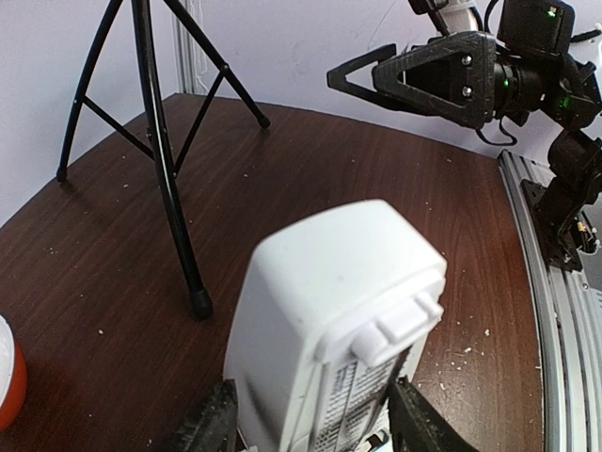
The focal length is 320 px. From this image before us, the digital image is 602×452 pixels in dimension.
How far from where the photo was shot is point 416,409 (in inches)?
2.82

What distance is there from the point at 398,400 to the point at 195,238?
0.960ft

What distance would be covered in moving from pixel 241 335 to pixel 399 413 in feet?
0.167

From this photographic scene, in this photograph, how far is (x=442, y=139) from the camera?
0.550 metres

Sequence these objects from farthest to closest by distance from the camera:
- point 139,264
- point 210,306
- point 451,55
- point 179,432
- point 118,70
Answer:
point 118,70 > point 139,264 > point 210,306 > point 451,55 > point 179,432

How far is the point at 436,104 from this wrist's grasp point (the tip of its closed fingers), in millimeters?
180

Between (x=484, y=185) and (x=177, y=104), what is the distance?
1.989ft

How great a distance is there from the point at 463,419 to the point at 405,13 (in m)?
0.596

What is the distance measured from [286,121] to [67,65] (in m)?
0.400

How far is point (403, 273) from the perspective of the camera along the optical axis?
0.060 metres

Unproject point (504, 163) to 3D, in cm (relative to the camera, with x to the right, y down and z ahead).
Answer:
(37.5, -13.8, 52.0)

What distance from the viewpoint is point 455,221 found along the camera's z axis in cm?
37.8

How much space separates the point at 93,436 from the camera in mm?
173

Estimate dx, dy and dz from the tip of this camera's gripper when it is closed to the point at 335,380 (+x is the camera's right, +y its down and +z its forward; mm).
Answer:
(5, -20, -29)

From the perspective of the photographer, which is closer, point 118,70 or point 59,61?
point 59,61

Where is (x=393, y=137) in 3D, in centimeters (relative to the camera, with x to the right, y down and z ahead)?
(14.7, -17.1, 52.5)

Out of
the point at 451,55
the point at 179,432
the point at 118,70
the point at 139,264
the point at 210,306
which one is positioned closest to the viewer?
the point at 179,432

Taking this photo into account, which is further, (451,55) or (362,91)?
(362,91)

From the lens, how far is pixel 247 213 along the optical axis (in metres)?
0.361

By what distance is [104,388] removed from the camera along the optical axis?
0.666 ft

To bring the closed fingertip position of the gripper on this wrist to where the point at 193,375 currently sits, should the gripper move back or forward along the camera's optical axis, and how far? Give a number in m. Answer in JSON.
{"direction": "forward", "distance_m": 0.132}

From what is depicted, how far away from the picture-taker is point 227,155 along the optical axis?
1.462 ft

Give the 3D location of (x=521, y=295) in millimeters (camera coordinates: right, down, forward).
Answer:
(240, 68, 299)

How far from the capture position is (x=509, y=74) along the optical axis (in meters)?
0.209

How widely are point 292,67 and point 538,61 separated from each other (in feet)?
1.597

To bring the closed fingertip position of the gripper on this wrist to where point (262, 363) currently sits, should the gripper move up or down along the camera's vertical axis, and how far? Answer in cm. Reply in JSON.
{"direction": "up", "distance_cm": 2.1}

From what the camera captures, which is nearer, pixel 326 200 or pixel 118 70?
pixel 326 200
